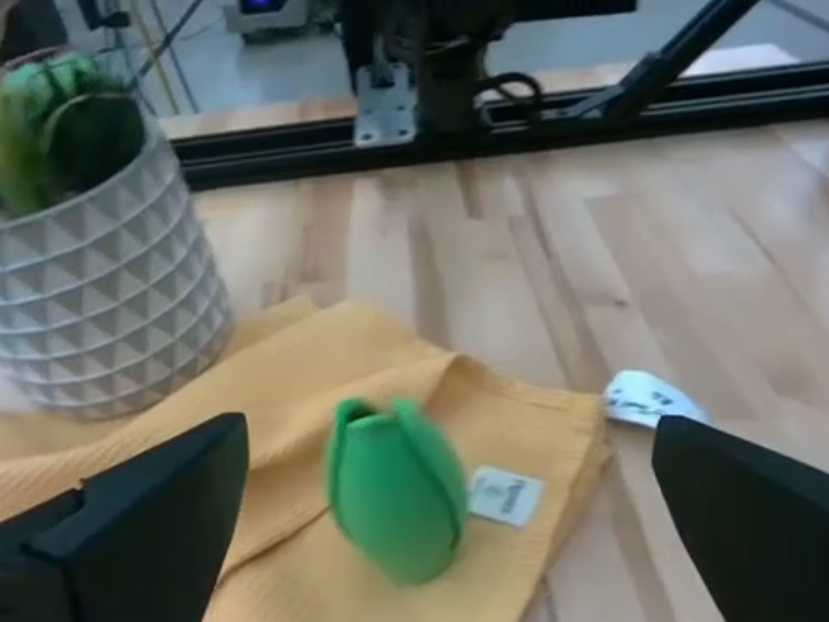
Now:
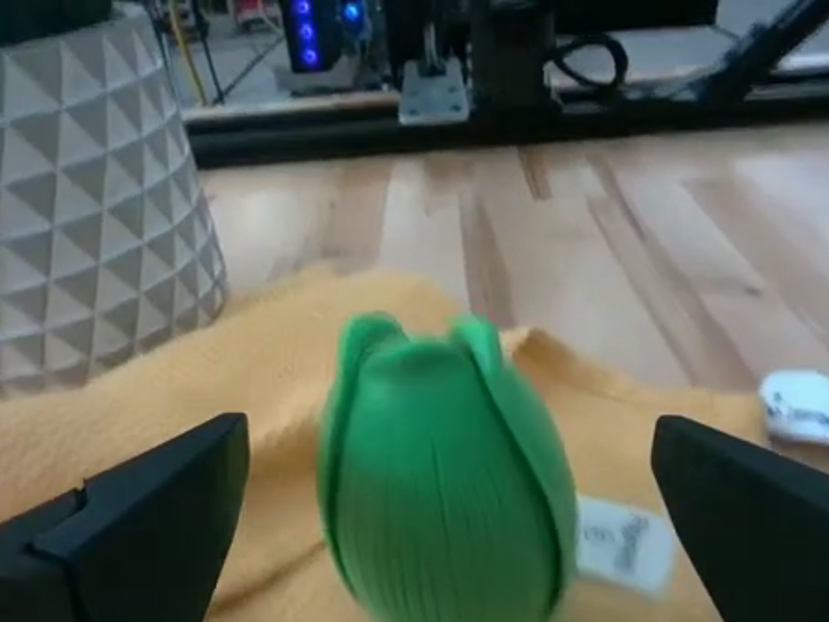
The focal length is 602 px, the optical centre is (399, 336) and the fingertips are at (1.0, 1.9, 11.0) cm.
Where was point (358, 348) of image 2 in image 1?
[344, 418]
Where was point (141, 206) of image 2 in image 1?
[174, 278]
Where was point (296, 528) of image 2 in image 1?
[309, 501]
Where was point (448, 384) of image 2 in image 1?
[390, 438]
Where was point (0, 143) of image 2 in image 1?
[82, 257]
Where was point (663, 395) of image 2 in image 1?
[543, 397]
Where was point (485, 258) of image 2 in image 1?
[428, 277]
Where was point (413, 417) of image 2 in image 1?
[373, 457]
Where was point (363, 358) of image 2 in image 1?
[347, 424]
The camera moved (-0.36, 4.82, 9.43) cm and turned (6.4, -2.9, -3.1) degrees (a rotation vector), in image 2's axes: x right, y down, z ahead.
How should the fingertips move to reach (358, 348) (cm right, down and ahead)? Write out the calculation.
In image 1: (344, 418)
Lens distortion: small
With the camera's turn undone = (344, 418) rotated by (-6.4, 2.9, 3.1) degrees = (368, 485)
Parallax in y = 485 - 348 = 137 px
Pixels from centre = 485 - 336 = 149 px
Depth = (focal length * move down - pixels from centre * move ahead) / parallax = (602 * 4.82 - 149 * 9.43) / 137 = (2901.64 - 1405.07) / 137 = 1496.57 / 137 = 10.9 cm
Right of the camera = (x - centre x) * depth / focal length = (358 - 399) * 10.9 / 602 = -0.7 cm
Down from the camera = (y - centre y) * depth / focal length = (348 - 336) * 10.9 / 602 = 0.2 cm
Offset = (right, down, depth) - fingertips = (-0.7, 0.2, 10.9) - (1.0, 1.9, 11.0) = (-1.7, -1.7, -0.1) cm
Would the fingertips close on that exact spot? maybe
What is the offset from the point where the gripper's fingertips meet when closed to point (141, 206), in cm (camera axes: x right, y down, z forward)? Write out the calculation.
In image 1: (174, 278)
Lens distortion: small
With the camera's turn undone = (174, 278) rotated by (-6.4, 2.9, 3.1) degrees = (211, 335)
Parallax in y = 335 - 206 = 129 px
Pixels from centre = 335 - 336 = -1 px
Depth = (focal length * move down - pixels from centre * move ahead) / parallax = (602 * 4.82 - (-1) * 9.43) / 129 = (2901.64 - (-9.43)) / 129 = 2911.07 / 129 = 22.6 cm
Right of the camera = (x - centre x) * depth / focal length = (141 - 399) * 22.6 / 602 = -9.7 cm
Down from the camera = (y - centre y) * depth / focal length = (206 - 336) * 22.6 / 602 = -4.9 cm
Offset = (right, down, depth) - fingertips = (-9.7, -4.9, 22.6) - (1.0, 1.9, 11.0) = (-10.7, -6.8, 11.6) cm
Would the fingertips close on that exact spot? no
